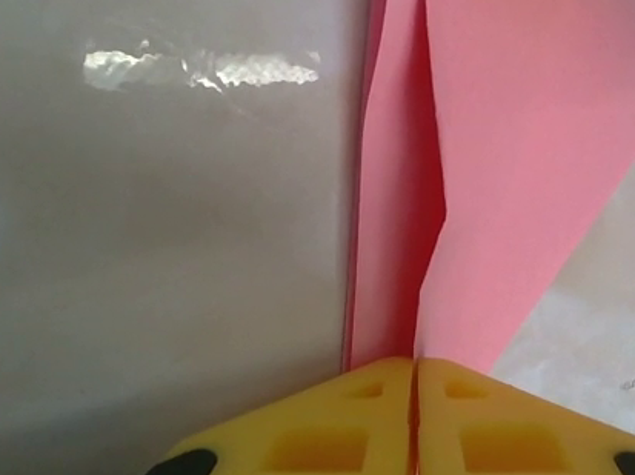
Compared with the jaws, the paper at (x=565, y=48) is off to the right.
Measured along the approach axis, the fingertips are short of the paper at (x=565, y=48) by 4 cm.
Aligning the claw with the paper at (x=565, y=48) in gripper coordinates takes 3 cm right and 4 cm up.
